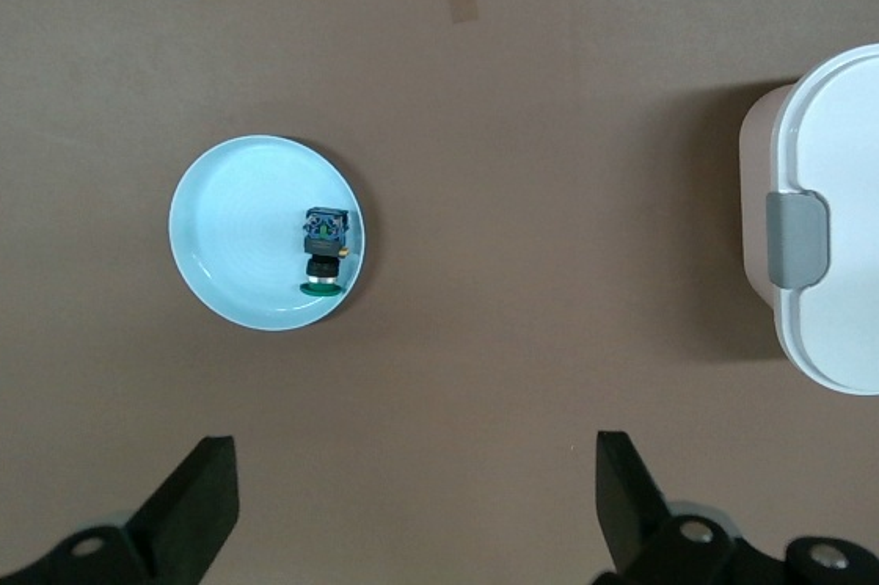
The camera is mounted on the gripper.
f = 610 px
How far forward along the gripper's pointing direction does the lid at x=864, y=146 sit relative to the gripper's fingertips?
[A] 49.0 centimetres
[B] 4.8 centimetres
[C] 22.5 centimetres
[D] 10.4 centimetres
[C] 22.5 centimetres
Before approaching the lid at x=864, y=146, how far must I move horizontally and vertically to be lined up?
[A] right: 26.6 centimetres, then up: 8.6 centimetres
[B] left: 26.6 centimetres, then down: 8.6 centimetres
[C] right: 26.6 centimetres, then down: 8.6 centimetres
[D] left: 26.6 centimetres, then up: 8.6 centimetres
[A] right: 26.6 centimetres, then up: 8.6 centimetres
